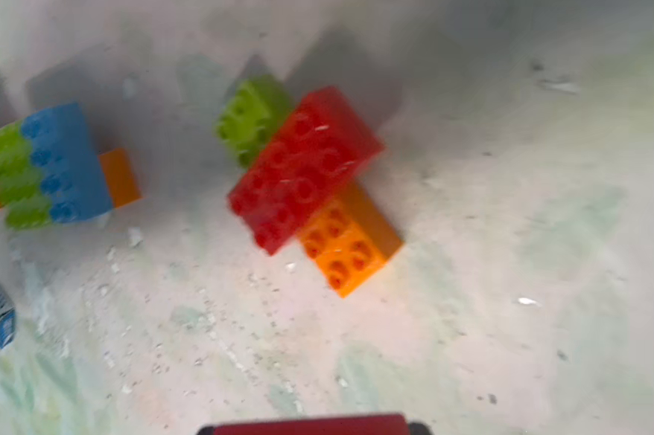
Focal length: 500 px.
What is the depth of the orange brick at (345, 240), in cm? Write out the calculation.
Real size ≈ 3.6 cm
Opposite edges: (315, 265), (381, 213)
Size in the image = √((381 − 315)² + (265 − 213)²) = 84 px
Depth = focal length × real size ÷ size in the image = 500 × 3.6 ÷ 84 = 21.4 cm
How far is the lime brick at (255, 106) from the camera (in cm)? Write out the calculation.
Real size ≈ 3.8 cm
Opposite edges: (225, 146), (277, 80)
Size in the image = √((277 − 225)² + (146 − 80)²) = 84 px
Depth = focal length × real size ÷ size in the image = 500 × 3.8 ÷ 84 = 22.6 cm
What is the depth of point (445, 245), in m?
0.212
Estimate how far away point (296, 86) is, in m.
0.236
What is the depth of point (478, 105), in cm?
18.9
